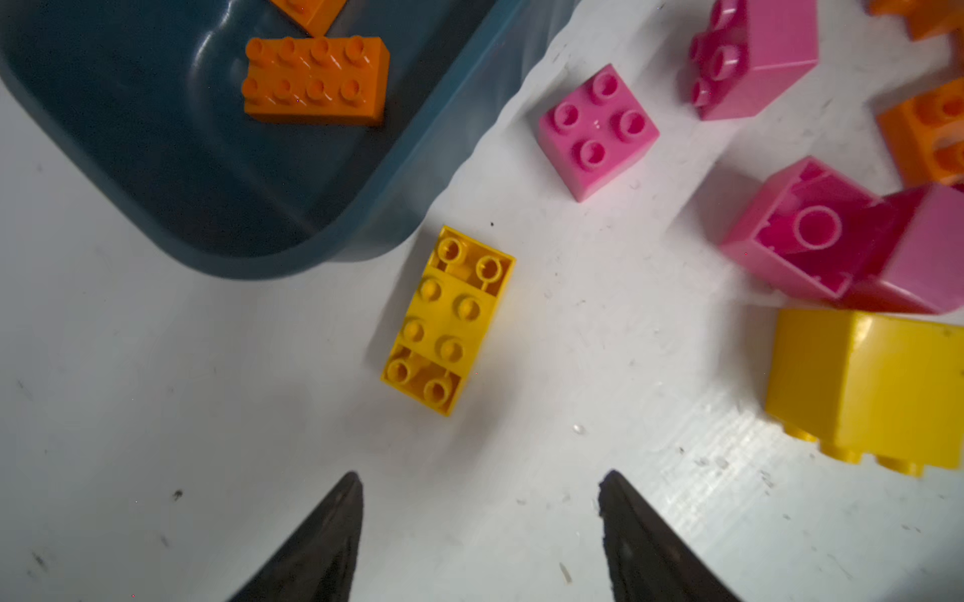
Operator: Supposing the image were spun a quarter turn twice, would the square yellow brick near (865, 392) lie to the right or left of the pink brick near (597, 130)?
Robot: Left.
Operator: Suppose the frame gets spun around a half turn. Would the smooth yellow studded brick near (467, 274) then be to the right or left of the square yellow brick near (865, 392)?
Robot: Right.
Operator: Reading the photo row by row from the bottom, which of the square yellow brick near (865, 392) or the pink brick near (597, 130) would you reach first?
Robot: The square yellow brick.
